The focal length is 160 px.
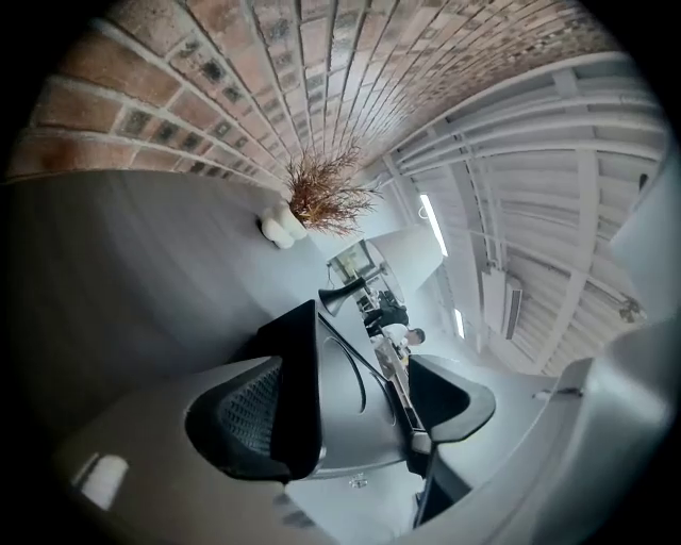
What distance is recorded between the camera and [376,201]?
3440mm

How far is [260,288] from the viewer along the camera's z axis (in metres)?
0.228

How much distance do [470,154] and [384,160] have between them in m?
1.793

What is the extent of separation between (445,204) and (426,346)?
3.732 metres

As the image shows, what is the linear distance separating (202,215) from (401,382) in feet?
5.546

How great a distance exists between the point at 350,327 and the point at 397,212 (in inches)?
143.36

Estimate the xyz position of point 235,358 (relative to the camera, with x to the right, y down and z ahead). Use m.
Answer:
(-0.104, 0.081, 0.127)

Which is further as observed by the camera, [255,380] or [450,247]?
[450,247]

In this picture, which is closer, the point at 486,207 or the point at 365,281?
the point at 365,281

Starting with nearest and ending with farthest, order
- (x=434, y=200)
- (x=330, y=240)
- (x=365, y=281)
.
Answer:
(x=365, y=281) → (x=434, y=200) → (x=330, y=240)

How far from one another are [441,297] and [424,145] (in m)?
3.690

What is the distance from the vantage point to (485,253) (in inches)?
84.80

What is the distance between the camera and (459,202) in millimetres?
2110

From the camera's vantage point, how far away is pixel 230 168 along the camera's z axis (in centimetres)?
40.0

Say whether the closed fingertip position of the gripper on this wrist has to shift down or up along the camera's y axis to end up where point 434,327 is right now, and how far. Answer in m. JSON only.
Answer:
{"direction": "down", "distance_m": 1.542}

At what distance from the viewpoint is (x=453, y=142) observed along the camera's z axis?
133.7 cm

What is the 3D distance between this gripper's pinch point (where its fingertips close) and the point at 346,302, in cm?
65.8

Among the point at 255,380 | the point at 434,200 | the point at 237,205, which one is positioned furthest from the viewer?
the point at 434,200

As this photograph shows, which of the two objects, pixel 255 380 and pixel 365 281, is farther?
pixel 365 281

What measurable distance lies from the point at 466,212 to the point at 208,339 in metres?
2.916

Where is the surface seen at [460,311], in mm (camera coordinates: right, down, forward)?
(3148, 1020, 3766)

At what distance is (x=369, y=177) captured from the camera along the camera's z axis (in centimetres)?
322.7

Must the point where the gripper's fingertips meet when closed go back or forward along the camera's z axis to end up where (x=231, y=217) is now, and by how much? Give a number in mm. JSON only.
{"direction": "forward", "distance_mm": 133}

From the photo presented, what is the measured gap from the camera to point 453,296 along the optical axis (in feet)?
12.614

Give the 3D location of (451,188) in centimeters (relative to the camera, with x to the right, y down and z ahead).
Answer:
(172.7, -137.0, 213.0)

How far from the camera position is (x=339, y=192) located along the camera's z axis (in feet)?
0.998

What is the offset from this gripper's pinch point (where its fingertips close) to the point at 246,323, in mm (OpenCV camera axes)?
(-122, 4, 57)
